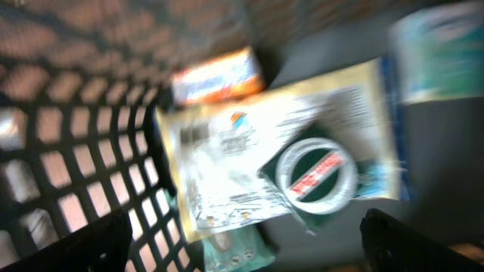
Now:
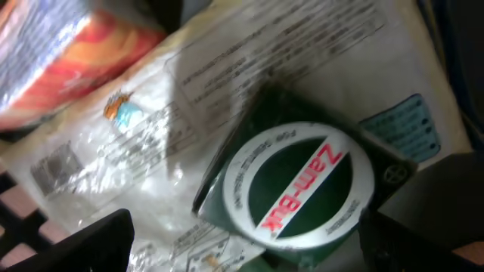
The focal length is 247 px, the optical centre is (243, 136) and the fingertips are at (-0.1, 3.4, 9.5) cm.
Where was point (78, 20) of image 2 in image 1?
[249, 75]
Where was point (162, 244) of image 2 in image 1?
[225, 195]
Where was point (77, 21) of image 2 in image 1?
[249, 76]
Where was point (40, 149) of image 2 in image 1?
[190, 120]
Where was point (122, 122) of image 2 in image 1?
[236, 124]
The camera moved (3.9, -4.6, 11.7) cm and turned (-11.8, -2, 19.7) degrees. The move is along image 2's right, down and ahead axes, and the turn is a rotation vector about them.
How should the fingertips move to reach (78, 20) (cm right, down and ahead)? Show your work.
In image 1: (249, 75)
Lens distortion: small
Corrected for the turn = (249, 75) rotated by (11.8, 2, -19.7) degrees = (227, 19)
Disparity in x = 227 - 78 = 149 px
Pixels from centre = 227 - 243 = -16 px
Depth = (focal length * move right - pixels from centre * move ahead) / disparity = (247 * 3.9 - (-16) * 11.7) / 149 = (963.3 - (-187.2)) / 149 = 1150.5 / 149 = 7.7 cm
Right of the camera: about -5.3 cm
Down from the camera: about -3.7 cm
From the fingertips = (right, down, depth) - fingertips = (-5.3, -3.7, 7.7) - (-0.1, 3.4, 9.5) = (-5.2, -7.1, -1.8) cm
Would the fingertips close on that exact spot? no
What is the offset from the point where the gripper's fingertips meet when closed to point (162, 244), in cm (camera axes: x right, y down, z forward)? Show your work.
In image 1: (225, 195)
Lens distortion: small
Corrected for the turn = (225, 195) rotated by (11.8, 2, -19.7) degrees = (246, 145)
Disparity in y = 145 - 244 = -99 px
Pixels from centre = 145 - 136 = 9 px
Depth = (focal length * move down - pixels from centre * move ahead) / disparity = (247 * (-4.6) - 9 * 11.7) / (-99) = (-1136.2 - 105.3) / (-99) = -1241.5 / (-99) = 12.5 cm
Right of the camera = (x - centre x) * depth / focal length = (162 - 243) * 12.5 / 247 = -4.1 cm
Down from the camera = (y - centre y) * depth / focal length = (244 - 136) * 12.5 / 247 = 5.5 cm
From the fingertips = (right, down, depth) - fingertips = (-4.1, 5.5, 12.5) - (-0.1, 3.4, 9.5) = (-4.0, 2.1, 3.0) cm
Would the fingertips close on that exact spot? no
